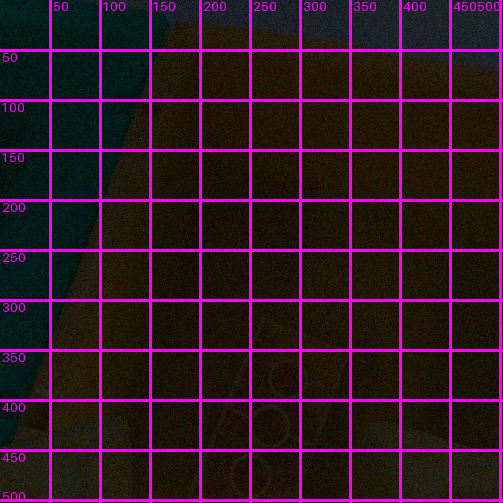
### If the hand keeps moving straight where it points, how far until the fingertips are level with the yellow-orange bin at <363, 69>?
0.107m

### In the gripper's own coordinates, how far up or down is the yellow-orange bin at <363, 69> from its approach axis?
0.041m up

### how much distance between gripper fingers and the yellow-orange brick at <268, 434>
0.101m

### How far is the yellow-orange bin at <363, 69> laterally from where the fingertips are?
0.034m to the right

